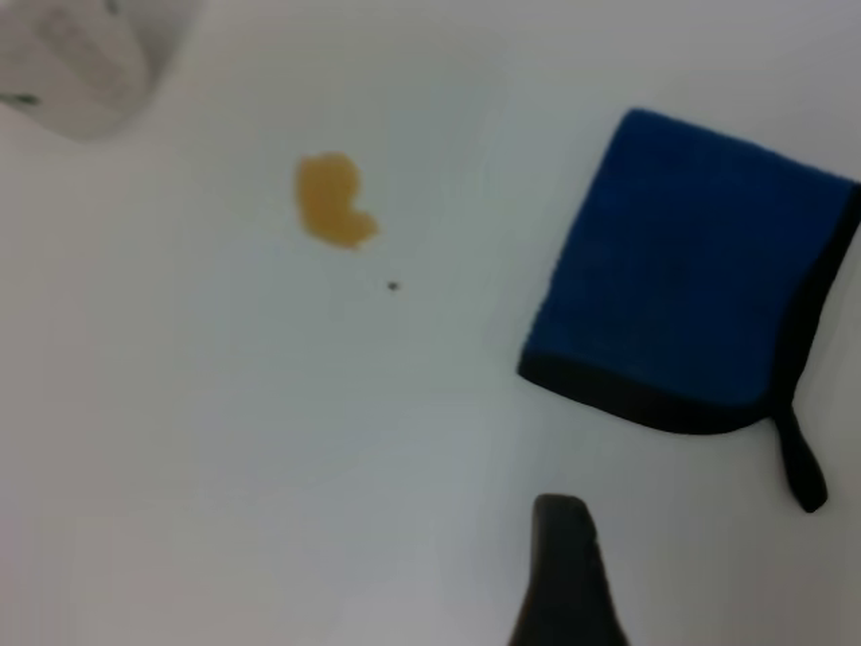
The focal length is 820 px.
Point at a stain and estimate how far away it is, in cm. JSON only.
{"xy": [327, 178], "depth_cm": 38.7}
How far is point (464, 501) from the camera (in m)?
0.345
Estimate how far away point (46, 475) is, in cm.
36.6
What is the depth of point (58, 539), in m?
0.358
